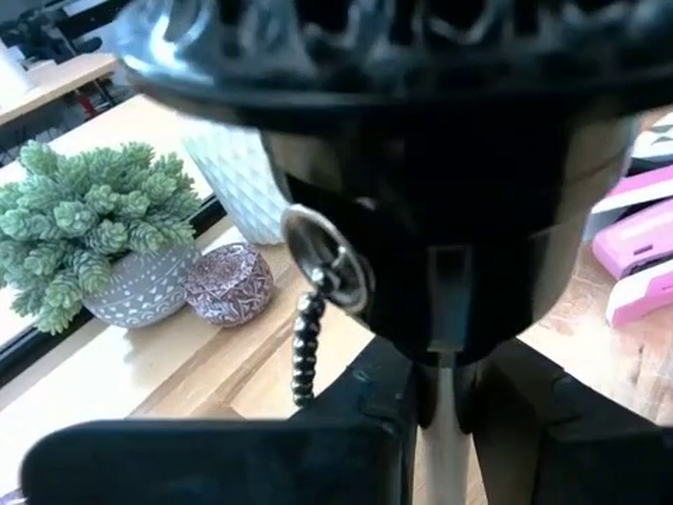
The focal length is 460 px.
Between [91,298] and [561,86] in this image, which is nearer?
[561,86]

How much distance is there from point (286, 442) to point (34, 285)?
344 mm

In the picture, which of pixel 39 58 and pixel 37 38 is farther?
pixel 37 38

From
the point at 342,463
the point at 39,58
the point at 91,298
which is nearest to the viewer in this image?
the point at 342,463

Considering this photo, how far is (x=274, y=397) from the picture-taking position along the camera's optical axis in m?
0.287

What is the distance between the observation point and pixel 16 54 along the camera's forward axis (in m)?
2.043

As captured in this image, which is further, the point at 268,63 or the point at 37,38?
the point at 37,38

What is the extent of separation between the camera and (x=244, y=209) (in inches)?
15.28

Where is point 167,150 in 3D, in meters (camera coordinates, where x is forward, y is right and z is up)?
(0.714, -0.252, 0.153)

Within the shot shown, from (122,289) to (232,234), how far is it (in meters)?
0.131

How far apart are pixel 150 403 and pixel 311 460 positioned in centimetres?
32.5

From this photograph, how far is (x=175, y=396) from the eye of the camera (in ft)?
1.041

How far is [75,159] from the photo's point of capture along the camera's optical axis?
1.082ft

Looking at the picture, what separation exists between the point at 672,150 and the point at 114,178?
398 mm

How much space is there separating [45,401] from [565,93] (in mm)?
421

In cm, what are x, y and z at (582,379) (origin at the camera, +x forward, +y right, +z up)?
(21.9, 12.6, -6.5)

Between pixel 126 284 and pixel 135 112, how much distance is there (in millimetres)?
732

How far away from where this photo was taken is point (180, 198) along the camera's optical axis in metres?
0.352

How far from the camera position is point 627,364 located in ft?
0.705

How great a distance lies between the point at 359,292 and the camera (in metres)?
0.065

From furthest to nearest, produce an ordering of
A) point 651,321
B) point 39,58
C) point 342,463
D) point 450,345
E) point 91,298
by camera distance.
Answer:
point 39,58 → point 91,298 → point 651,321 → point 450,345 → point 342,463

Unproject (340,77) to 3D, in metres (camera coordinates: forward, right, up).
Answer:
(0.046, 0.000, 0.018)

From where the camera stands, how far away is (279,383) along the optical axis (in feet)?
0.960
